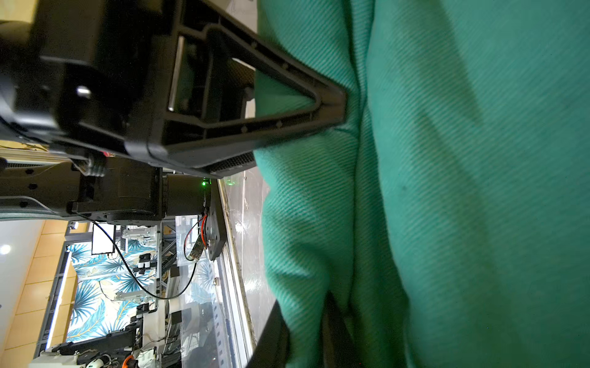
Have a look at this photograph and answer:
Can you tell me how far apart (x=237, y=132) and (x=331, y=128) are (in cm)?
3.9

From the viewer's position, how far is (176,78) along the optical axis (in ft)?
0.25

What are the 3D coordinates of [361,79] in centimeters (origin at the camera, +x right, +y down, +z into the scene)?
(2.7, -4.1, 8.7)

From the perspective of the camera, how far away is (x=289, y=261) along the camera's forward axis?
0.247ft

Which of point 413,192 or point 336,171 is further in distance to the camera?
point 336,171

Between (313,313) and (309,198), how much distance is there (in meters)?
0.04

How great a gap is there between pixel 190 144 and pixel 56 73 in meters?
0.04

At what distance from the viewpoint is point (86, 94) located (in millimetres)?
66

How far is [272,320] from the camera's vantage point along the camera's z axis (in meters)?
0.07

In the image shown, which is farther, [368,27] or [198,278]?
[198,278]

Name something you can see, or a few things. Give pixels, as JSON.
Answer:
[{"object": "pants", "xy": [478, 190]}]

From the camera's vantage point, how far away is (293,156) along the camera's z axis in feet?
0.28

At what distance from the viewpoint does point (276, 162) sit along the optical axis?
0.280ft

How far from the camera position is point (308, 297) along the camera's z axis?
7.2 centimetres

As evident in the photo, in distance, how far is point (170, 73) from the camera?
0.07m

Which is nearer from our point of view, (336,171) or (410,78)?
(410,78)

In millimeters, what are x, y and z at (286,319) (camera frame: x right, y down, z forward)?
(-4, 43, 71)

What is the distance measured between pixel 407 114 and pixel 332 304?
69 mm
